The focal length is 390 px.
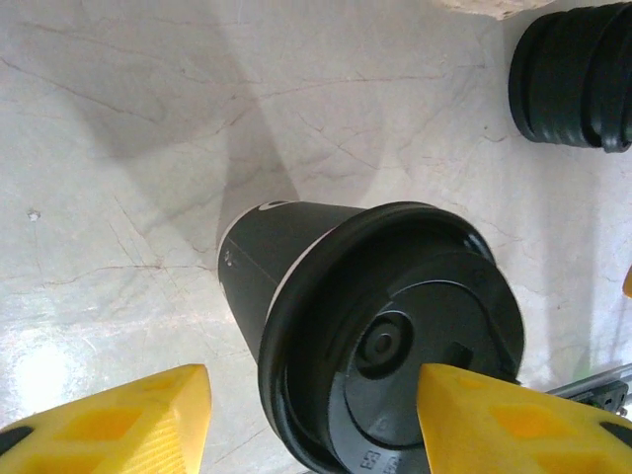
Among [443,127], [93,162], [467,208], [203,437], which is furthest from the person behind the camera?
[467,208]

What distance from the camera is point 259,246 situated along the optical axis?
148 mm

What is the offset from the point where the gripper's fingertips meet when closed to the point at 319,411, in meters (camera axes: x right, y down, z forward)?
(0.001, 0.007, 0.001)

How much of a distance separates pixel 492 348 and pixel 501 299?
1.6 cm

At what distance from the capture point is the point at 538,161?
1.000 ft

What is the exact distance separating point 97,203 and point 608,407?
58.2 centimetres

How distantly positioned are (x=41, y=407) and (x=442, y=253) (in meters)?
0.189

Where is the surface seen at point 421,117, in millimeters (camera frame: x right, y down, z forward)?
(69, -75, 240)

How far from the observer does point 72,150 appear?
159mm

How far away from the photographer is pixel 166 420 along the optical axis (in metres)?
0.067

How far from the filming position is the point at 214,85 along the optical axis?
0.589ft

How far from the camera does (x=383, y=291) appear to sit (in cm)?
9.4

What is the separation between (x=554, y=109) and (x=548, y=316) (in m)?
0.206

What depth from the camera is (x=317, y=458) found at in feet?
0.334

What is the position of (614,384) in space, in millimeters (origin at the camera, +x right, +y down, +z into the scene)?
(367, 177, 464)

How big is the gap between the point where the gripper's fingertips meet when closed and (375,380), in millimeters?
18

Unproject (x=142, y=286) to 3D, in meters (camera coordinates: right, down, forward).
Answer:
(-0.080, 0.023, 0.185)

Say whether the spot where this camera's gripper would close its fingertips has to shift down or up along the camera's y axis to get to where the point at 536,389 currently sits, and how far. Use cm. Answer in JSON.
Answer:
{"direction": "down", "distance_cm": 11.6}

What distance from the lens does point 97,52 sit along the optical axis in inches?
6.13

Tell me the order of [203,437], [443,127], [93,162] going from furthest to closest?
1. [443,127]
2. [93,162]
3. [203,437]

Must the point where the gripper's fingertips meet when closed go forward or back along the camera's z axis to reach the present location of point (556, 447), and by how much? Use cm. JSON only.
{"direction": "back", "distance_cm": 3.5}

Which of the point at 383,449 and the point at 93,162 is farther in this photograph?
the point at 93,162

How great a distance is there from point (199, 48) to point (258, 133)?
0.046m

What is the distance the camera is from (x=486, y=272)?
11.0 cm

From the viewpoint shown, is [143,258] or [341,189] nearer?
[143,258]

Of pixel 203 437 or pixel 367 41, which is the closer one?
pixel 203 437

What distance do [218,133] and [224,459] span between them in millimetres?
187
